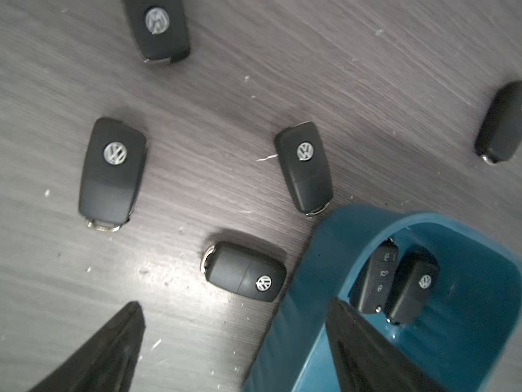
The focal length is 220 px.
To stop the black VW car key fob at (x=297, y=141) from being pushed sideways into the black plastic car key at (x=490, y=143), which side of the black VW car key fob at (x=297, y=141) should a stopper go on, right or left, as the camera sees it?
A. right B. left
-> A
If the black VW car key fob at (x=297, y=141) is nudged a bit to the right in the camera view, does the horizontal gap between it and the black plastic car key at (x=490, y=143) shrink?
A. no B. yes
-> B
